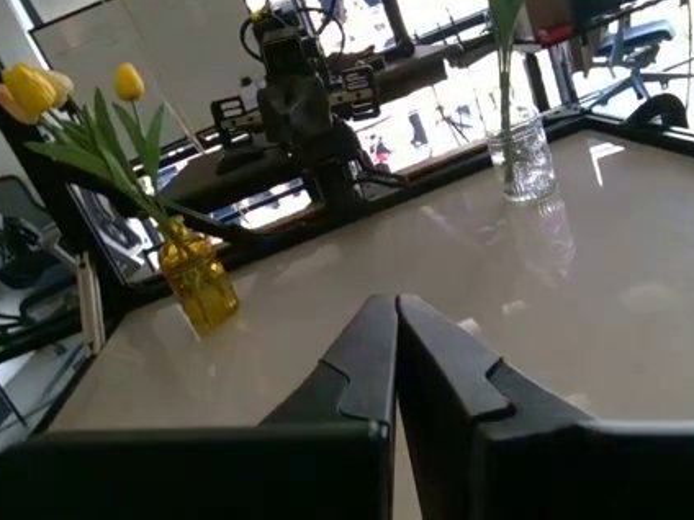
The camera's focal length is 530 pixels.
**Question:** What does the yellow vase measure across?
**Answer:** About 6.1 centimeters.

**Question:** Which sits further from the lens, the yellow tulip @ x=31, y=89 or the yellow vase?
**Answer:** The yellow vase.

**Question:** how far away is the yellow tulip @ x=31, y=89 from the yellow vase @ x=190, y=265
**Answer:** About 23.4 centimeters.

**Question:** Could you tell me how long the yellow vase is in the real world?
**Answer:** About 13.1 centimeters.

